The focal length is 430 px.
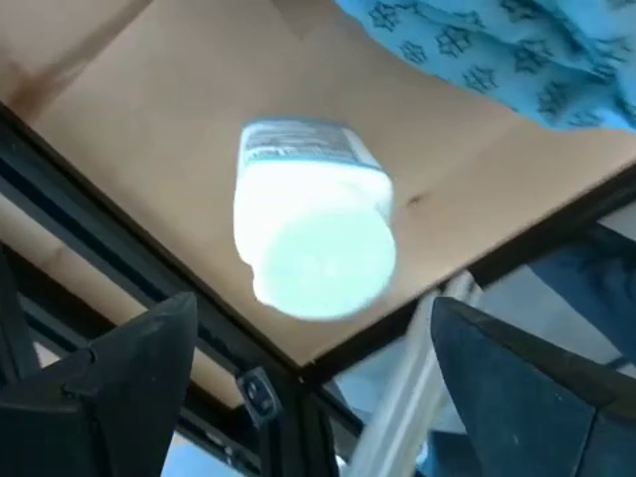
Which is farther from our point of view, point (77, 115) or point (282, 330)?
point (282, 330)

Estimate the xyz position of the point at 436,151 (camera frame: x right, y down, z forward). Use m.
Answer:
(0.051, -0.038, 0.193)

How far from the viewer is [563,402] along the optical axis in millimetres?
67

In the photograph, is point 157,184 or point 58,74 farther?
point 157,184

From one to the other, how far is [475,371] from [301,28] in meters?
0.132

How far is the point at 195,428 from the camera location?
23.6 cm

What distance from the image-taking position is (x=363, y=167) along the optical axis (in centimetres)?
12.9

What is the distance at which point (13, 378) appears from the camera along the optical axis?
0.336 feet

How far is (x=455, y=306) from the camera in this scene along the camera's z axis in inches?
3.94

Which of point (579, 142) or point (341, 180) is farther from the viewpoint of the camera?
point (579, 142)

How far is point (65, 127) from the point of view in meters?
0.163

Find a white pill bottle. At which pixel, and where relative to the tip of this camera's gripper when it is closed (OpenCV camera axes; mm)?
(312, 219), offset (-2, -25, 1)

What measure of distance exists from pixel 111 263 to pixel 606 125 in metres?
0.182

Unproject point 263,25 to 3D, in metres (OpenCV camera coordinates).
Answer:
(-0.020, -0.078, 0.157)

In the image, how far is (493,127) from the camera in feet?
0.628

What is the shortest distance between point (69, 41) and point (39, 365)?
114 mm

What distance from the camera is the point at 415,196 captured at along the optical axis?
0.203 m

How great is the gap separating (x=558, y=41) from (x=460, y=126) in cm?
7.5
